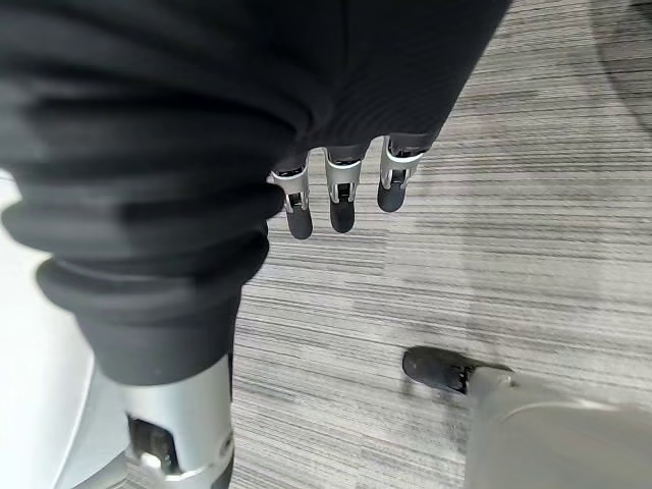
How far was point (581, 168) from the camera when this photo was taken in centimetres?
53.8

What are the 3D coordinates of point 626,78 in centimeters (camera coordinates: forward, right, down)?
(52.0, 52.0, -29.9)

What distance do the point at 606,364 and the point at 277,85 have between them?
69.0 centimetres

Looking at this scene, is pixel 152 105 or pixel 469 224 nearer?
pixel 152 105

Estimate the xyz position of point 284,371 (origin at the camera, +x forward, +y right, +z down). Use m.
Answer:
(0.703, -0.056, 0.243)

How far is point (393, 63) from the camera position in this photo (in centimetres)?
6.7

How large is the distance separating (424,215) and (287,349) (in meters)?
0.399

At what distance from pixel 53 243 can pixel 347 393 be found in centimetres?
67.0

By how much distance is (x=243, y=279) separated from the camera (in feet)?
0.216

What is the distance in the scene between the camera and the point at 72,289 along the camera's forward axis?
0.162ft

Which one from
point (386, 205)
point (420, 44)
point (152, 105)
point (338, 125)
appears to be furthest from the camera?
point (386, 205)

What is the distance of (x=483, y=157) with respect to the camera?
0.589 meters

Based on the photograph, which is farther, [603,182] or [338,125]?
[603,182]

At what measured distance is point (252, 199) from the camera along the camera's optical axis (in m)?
0.062

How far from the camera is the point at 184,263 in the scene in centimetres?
5.4

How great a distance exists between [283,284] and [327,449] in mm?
350

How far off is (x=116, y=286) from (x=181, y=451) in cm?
3.9

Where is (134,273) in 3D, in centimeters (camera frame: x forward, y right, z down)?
(5.0, -2.7, 0.2)

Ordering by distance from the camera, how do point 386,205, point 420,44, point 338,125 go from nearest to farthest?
1. point 420,44
2. point 338,125
3. point 386,205

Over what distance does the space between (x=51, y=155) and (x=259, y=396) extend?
759mm

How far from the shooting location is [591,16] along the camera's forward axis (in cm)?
54.1

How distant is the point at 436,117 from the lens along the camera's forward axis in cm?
9.9

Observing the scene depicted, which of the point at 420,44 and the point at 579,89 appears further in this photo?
the point at 579,89
